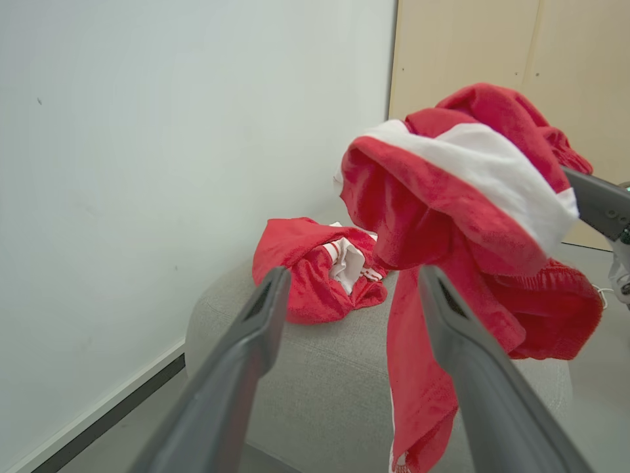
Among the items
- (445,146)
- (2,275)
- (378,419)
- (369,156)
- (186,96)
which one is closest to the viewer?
(445,146)

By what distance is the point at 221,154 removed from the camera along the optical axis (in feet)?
2.561

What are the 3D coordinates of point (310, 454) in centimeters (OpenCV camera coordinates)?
(-0.7, 31.8, 44.7)

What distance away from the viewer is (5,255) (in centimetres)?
47.9

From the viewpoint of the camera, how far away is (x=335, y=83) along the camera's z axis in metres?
1.129

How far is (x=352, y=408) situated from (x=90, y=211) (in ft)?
1.728

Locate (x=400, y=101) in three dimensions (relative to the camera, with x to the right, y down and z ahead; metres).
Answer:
(0.393, -0.617, 1.452)

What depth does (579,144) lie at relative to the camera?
45.73 inches

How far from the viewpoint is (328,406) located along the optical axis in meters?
0.398

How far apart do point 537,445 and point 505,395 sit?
0.011 meters

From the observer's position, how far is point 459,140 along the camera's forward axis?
0.154m

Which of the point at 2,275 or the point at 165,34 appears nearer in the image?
the point at 2,275

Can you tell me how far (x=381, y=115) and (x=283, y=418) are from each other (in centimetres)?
140.6

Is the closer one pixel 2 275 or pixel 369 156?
pixel 369 156

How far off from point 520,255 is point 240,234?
0.813 metres

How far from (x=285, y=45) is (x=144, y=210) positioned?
0.574m

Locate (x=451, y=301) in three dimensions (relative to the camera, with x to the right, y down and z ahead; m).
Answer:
(0.040, 0.019, 0.088)

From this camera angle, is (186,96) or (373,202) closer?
(373,202)

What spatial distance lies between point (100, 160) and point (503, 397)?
2.176 ft

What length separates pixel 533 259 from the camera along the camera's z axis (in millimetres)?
127

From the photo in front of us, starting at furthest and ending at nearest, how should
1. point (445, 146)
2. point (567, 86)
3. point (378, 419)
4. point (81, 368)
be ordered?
point (567, 86), point (81, 368), point (378, 419), point (445, 146)

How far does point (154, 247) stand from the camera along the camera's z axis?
0.682 meters

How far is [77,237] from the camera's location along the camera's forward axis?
558mm
